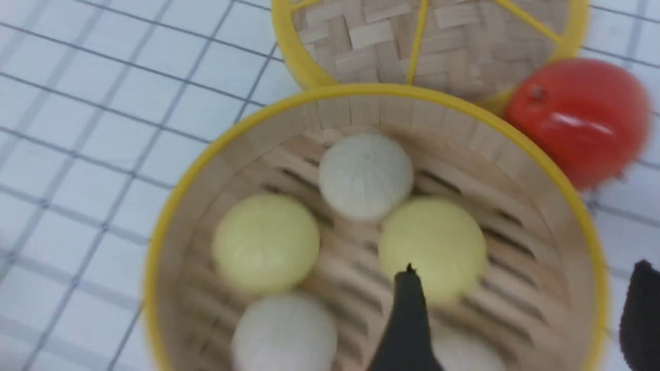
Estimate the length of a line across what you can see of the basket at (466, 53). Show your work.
Physical span: about 19.2 cm
Opposite edges: (283, 56), (570, 56)
Span in pixels = 570 - 283 = 287 px
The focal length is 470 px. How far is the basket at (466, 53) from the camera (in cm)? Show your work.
Distance = focal length * physical span / span in pixels = 470 * 19.2 / 287 = 31.4 cm
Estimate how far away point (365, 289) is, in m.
0.268
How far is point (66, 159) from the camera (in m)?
0.363
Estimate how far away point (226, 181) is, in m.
0.273
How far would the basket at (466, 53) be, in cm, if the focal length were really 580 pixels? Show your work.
Distance = focal length * physical span / span in pixels = 580 * 19.2 / 287 = 38.8 cm
